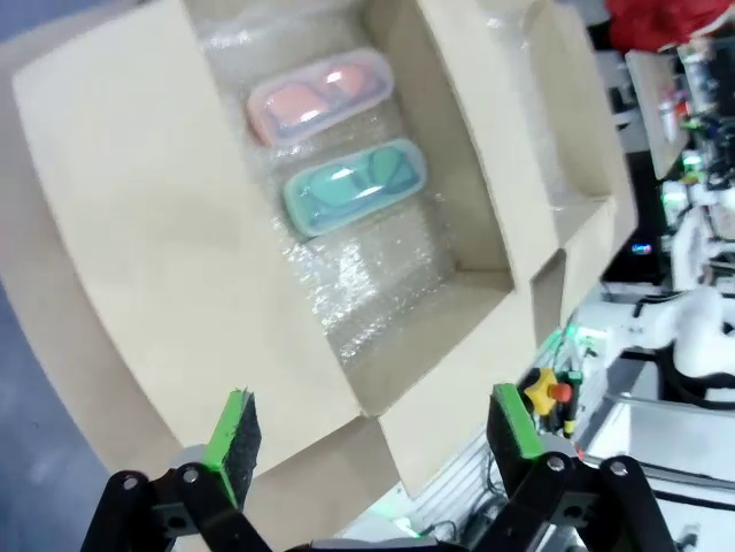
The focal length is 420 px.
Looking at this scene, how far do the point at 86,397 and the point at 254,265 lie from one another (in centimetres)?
18.5

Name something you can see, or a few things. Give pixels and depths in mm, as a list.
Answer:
- pink case (322, 94): 383 mm
- green case (355, 186): 387 mm

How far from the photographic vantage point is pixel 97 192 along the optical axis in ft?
0.724

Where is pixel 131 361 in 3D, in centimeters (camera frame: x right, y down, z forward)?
(-15.4, 5.2, 23.9)

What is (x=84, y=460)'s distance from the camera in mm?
913

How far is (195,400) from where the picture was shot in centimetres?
25.9

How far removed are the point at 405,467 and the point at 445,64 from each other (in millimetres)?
394

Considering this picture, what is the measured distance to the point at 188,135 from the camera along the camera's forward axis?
242mm

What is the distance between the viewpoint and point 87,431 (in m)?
0.274

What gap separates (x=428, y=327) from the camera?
16.44 inches

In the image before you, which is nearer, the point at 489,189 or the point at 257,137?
the point at 257,137

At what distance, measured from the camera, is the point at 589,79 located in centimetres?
80.1

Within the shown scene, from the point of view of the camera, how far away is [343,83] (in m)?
0.380

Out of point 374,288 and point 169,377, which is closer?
point 169,377

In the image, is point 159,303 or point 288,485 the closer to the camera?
point 159,303

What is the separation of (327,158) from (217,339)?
0.228 m

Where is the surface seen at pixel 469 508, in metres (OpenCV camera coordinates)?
(0.215, 0.477, 0.773)

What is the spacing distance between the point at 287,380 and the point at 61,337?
0.188 m
